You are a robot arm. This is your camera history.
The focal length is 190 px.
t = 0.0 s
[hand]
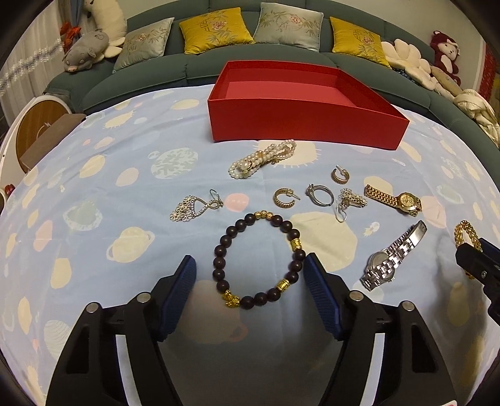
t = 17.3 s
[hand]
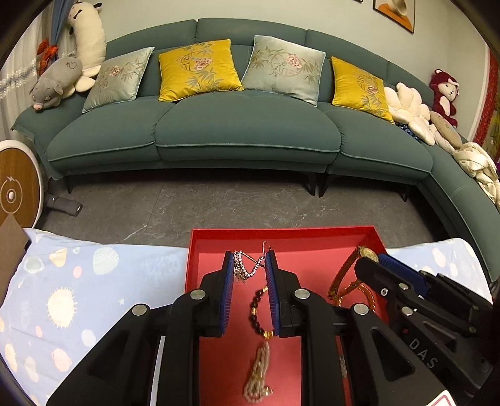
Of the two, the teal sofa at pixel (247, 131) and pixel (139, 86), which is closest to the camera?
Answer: the teal sofa at pixel (247, 131)
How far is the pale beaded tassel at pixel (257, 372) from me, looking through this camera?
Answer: 0.135 meters
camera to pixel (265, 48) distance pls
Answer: 0.776 meters
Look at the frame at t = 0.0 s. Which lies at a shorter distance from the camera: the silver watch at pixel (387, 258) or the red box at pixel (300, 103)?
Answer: the silver watch
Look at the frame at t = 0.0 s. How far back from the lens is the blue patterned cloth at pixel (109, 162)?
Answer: 0.192 meters
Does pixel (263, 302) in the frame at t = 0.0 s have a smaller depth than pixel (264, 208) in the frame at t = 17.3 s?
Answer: yes
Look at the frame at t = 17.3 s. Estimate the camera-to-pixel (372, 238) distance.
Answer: 0.230 meters
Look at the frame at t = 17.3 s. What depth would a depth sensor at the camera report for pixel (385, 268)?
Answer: 0.104 meters
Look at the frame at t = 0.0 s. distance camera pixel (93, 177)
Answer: 0.177 meters
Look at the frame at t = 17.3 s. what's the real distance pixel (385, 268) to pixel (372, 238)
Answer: 0.147 meters
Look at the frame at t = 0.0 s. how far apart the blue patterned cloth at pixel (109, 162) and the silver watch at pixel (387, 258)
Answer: 0.306 meters
